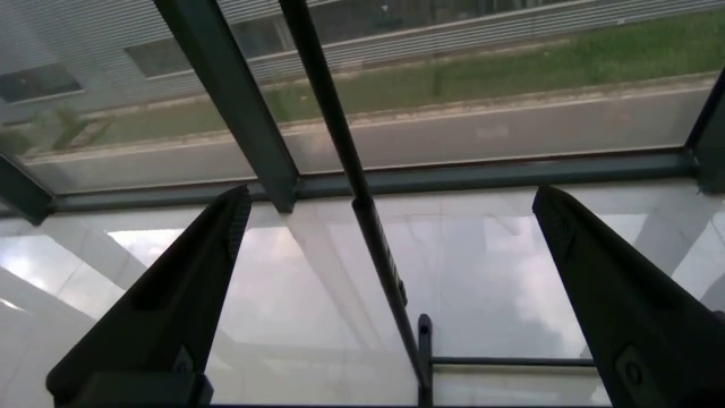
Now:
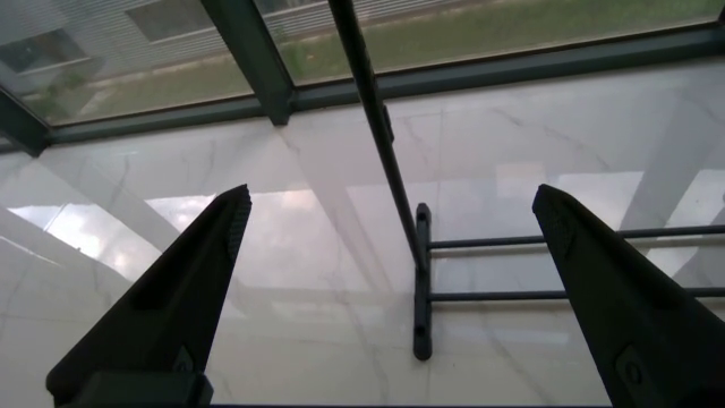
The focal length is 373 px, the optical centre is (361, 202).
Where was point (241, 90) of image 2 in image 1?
[244, 173]
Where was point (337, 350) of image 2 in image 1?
out of view
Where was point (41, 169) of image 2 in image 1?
[43, 237]
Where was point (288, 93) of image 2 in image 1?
[292, 181]
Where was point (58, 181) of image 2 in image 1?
[59, 254]
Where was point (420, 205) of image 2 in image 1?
[422, 317]
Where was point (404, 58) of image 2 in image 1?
[405, 157]
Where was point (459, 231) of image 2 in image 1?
[457, 346]
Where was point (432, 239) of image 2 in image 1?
[433, 354]
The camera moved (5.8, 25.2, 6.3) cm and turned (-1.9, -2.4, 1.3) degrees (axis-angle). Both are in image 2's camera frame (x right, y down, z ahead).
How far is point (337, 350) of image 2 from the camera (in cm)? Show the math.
Match in image 1: out of view, so can't triangulate
Depth by eye ≈ 73.8 cm
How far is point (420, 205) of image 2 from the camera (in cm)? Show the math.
Match in image 1: (422, 317)
Lens distortion: small
With the camera's turn undone = (422, 317) rotated by (1.9, 2.4, -1.3) degrees = (440, 303)
Parallax in y = 303 − 205 = 98 px
Pixels from centre = 303 − 202 = 101 px
Depth = (focal length × move down − pixels from centre × move ahead) ÷ parallax = (373 × 25.2 − 101 × 6.3) ÷ 98 = (9399.6 − 636.3) ÷ 98 = 8763.3 ÷ 98 = 89.4 cm
